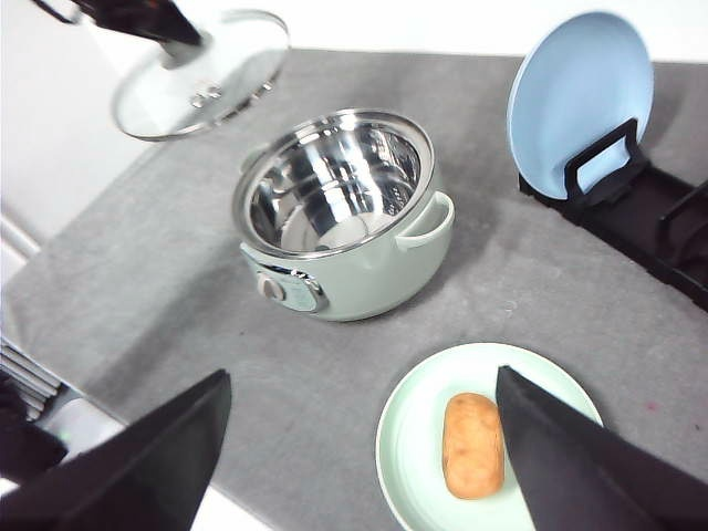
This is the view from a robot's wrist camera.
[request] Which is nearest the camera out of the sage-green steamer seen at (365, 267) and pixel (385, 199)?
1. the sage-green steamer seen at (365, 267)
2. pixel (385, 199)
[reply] 1
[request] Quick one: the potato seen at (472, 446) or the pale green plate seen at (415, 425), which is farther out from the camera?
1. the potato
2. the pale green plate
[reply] 2
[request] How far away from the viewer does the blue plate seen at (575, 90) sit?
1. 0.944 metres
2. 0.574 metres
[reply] 2
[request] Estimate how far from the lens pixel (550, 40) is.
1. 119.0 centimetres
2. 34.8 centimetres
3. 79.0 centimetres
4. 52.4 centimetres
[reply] 4
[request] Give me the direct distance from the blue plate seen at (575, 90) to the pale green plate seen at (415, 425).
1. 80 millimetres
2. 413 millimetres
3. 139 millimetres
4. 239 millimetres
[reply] 2
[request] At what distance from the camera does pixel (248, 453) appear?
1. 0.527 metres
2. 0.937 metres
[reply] 1
